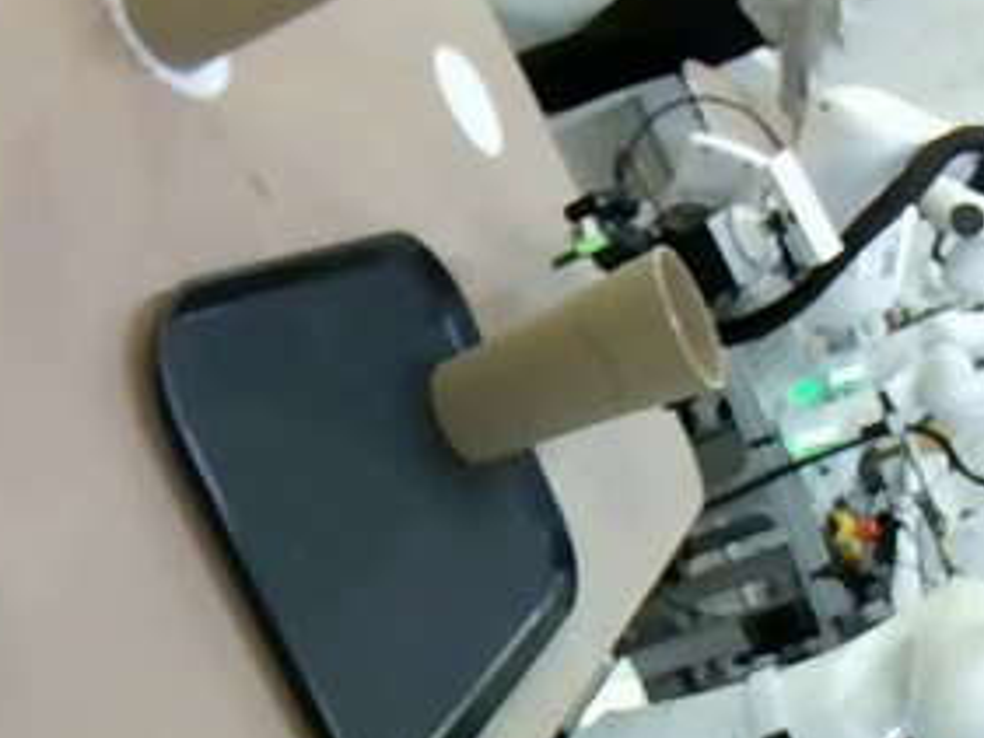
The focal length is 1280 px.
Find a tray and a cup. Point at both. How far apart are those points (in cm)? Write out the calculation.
Tray: pixel (411, 575), depth ≈ 66.9 cm
Cup: pixel (628, 341), depth ≈ 68.5 cm
Offset in the image plane ≈ 17.2 cm
Depth offset = 68.5 − 66.9 = 1.6 cm
Straight-line distance = √(offset in the image plane² + depth offset²) = √(17.2² + 1.6²) = 17.3 cm
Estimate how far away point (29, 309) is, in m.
0.472
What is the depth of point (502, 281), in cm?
92.4
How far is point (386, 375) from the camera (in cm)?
71.5
